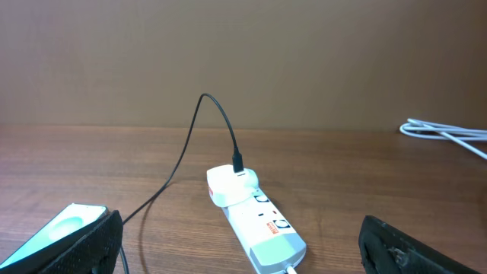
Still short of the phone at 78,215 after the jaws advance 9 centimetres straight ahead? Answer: Yes.
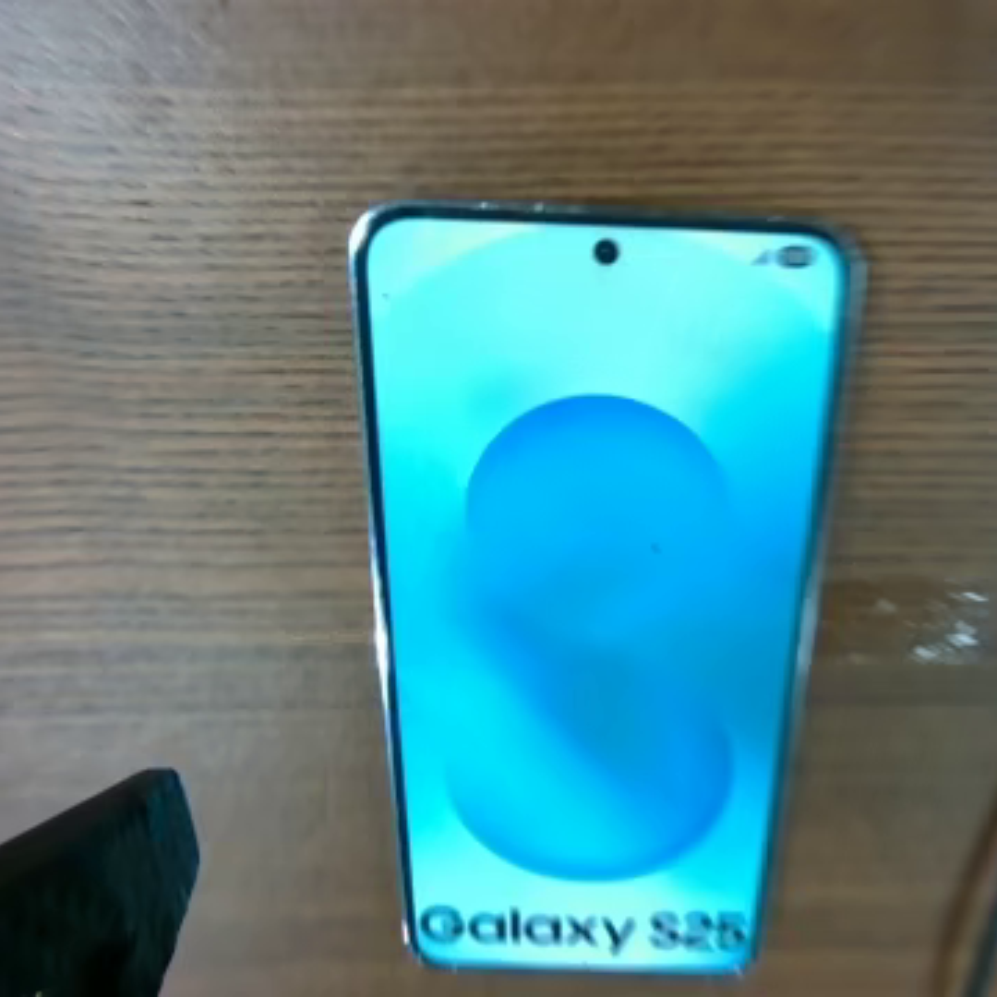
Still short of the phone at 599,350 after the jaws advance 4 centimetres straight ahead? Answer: Yes.
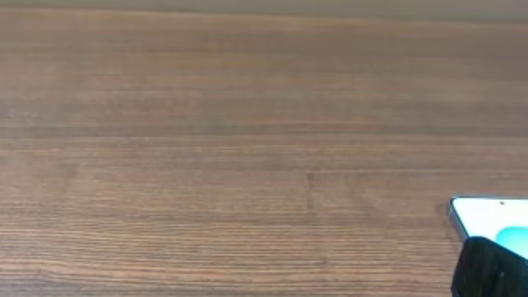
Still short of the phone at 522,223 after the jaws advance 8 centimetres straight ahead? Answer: Yes.
